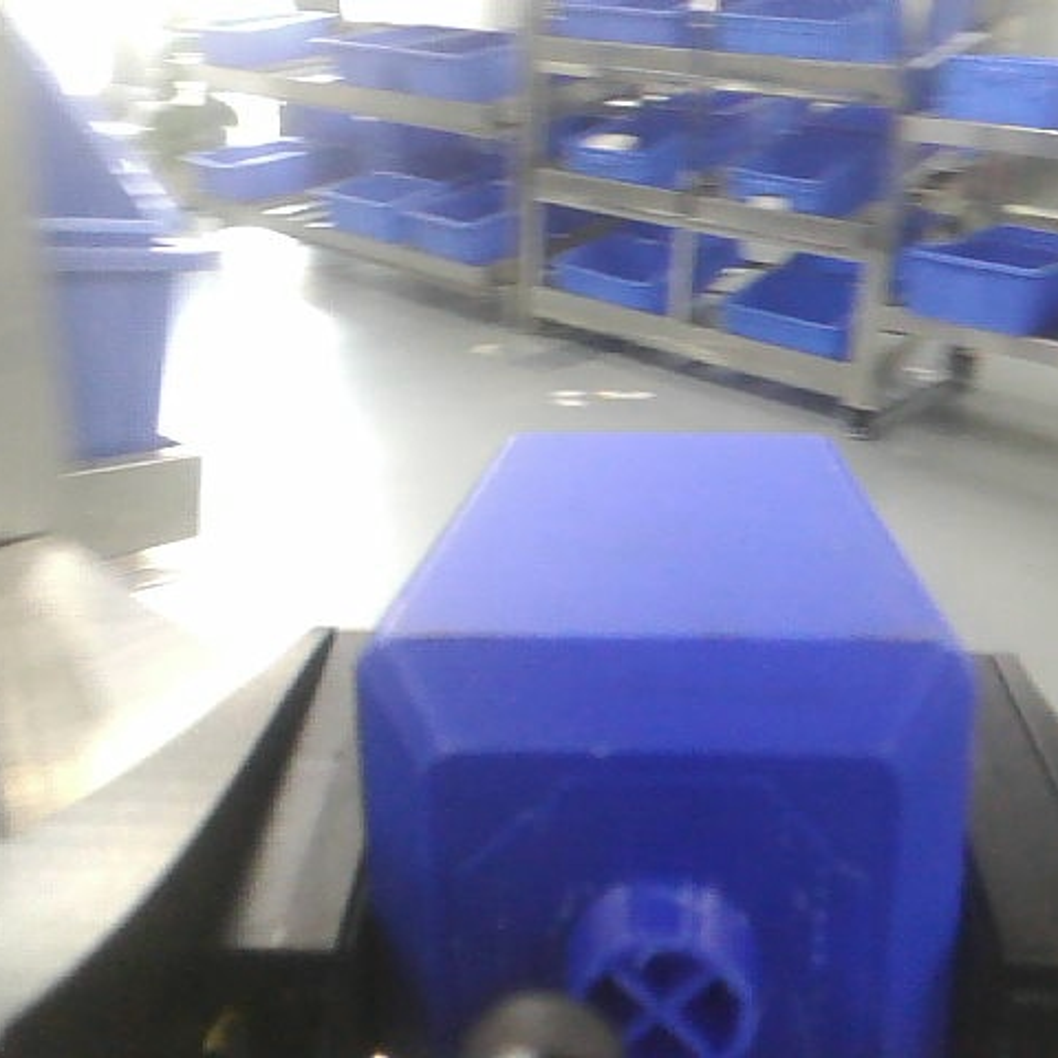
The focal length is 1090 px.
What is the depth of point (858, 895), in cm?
7.6
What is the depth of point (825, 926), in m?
0.078
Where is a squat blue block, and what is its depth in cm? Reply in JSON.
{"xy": [668, 532], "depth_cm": 10.2}
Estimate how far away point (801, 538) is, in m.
0.100
